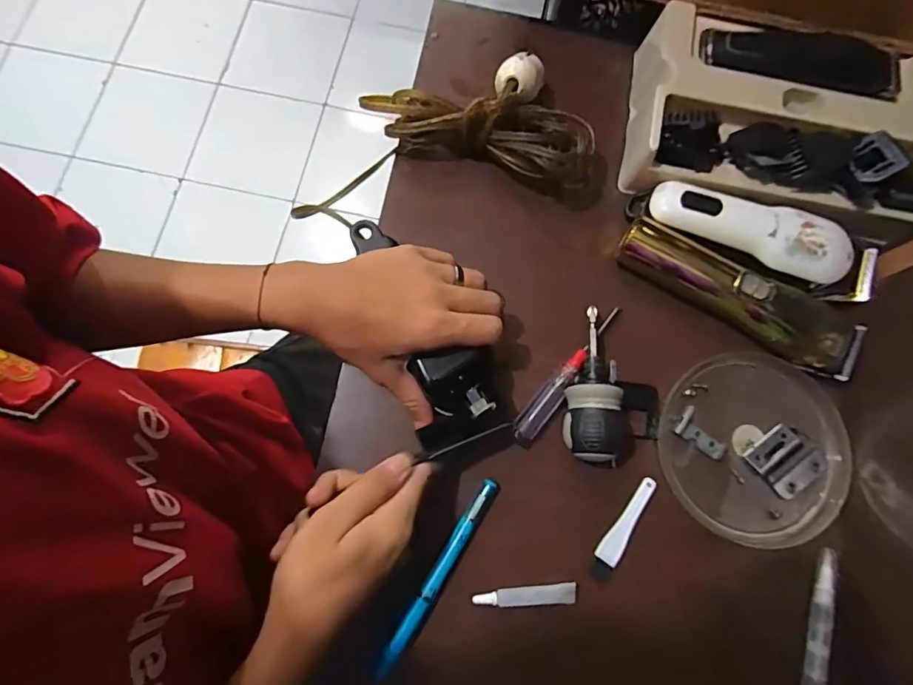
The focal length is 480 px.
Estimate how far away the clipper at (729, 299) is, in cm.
35.9
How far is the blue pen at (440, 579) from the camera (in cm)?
32.2
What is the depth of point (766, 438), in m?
0.34
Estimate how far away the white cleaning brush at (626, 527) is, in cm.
33.6
